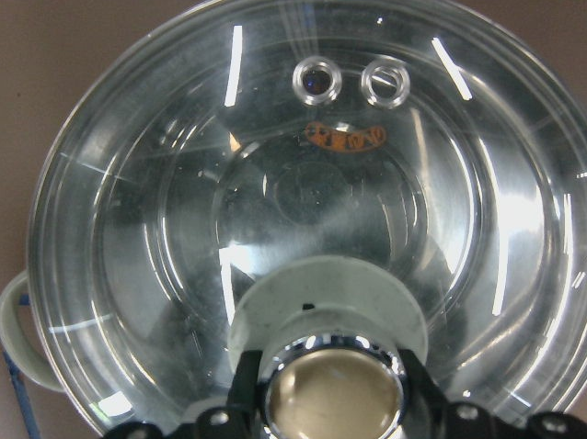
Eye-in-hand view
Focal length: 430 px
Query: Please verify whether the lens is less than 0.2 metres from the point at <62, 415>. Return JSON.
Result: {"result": false}
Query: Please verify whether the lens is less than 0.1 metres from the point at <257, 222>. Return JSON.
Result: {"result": false}
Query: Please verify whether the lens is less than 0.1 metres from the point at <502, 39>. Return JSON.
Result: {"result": false}
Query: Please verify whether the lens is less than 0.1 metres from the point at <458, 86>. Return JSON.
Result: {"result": false}
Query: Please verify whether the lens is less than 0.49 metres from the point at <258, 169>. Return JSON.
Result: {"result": true}
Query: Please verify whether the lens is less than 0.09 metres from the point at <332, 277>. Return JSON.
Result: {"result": false}
